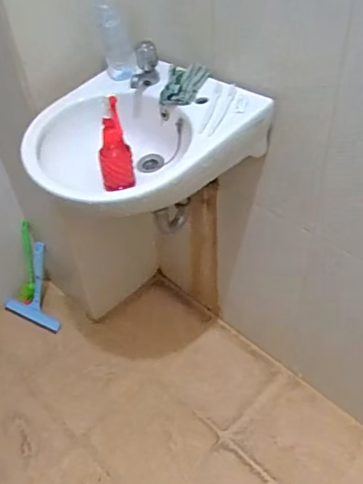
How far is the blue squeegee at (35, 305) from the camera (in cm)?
164.3
